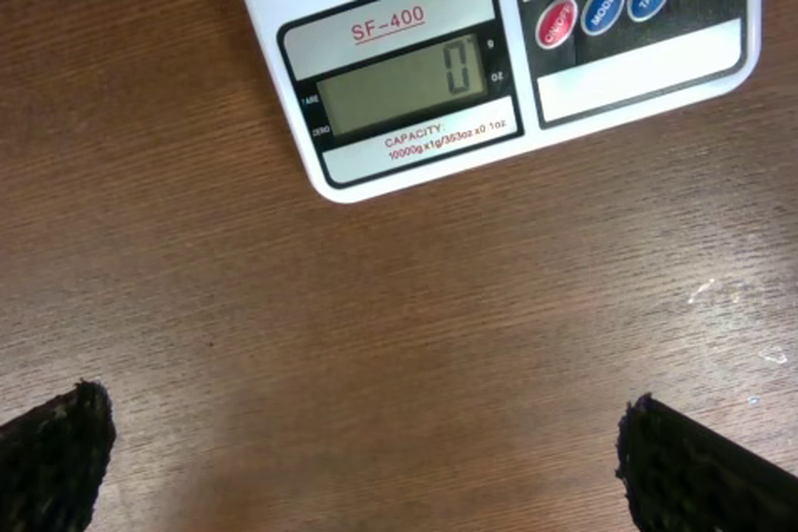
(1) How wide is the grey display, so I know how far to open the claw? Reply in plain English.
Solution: The span of the grey display from edge to edge is 1.8 cm.
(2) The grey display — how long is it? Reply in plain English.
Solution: Measured along its longest side, the grey display is about 5.2 cm.
